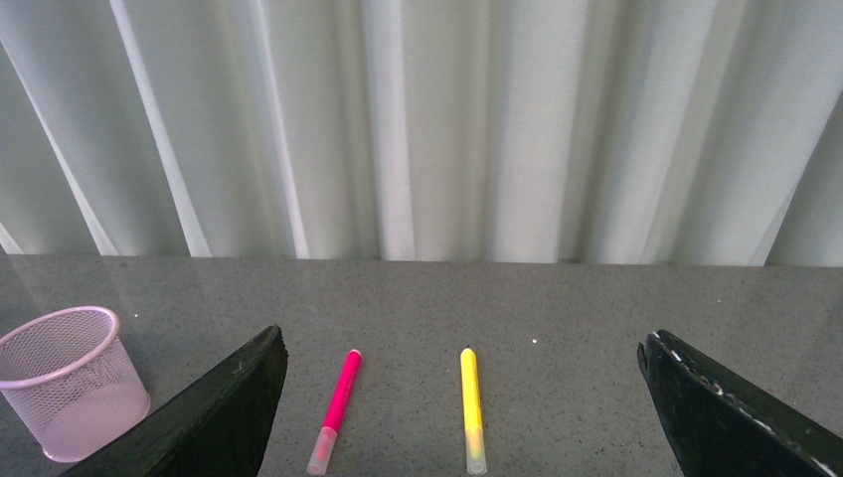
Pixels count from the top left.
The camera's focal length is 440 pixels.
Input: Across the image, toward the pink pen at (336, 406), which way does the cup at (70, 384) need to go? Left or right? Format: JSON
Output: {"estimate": "right"}
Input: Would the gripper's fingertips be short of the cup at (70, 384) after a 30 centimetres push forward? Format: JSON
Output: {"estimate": false}
